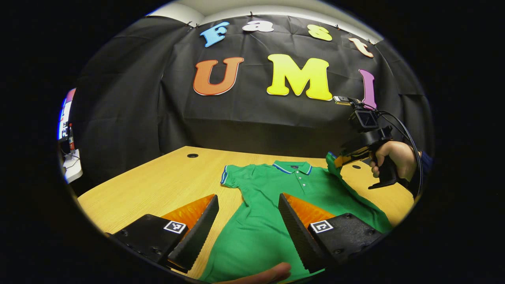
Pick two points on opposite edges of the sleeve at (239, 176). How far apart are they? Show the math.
Real size ~ 9.5 cm
Opposite edges: (221, 176), (251, 176)
Apparent size = 251 - 221 = 30 px
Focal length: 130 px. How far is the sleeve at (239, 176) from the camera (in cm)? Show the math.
Distance from the camera = focal length * real size / apparent size = 130 * 9.5 / 30 = 41.2 cm
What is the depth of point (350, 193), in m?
0.251
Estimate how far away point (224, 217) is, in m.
0.208
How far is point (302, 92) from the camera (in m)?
0.529
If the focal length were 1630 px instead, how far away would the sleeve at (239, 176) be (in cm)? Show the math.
Distance from the camera = focal length * real size / apparent size = 1630 * 9.5 / 30 = 516.2 cm
